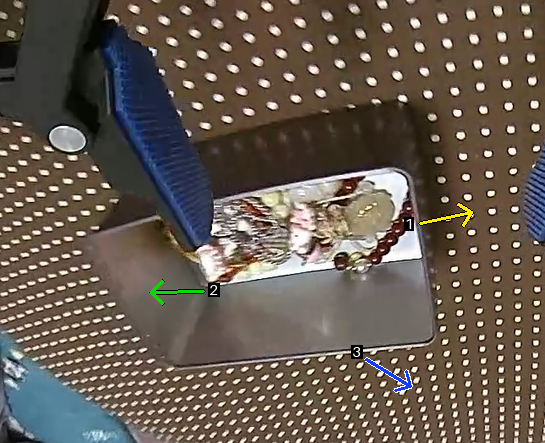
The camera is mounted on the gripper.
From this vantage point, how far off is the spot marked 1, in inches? 10.0 inches.
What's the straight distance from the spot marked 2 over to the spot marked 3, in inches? 7.6 inches.
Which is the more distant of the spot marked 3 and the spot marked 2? The spot marked 3.
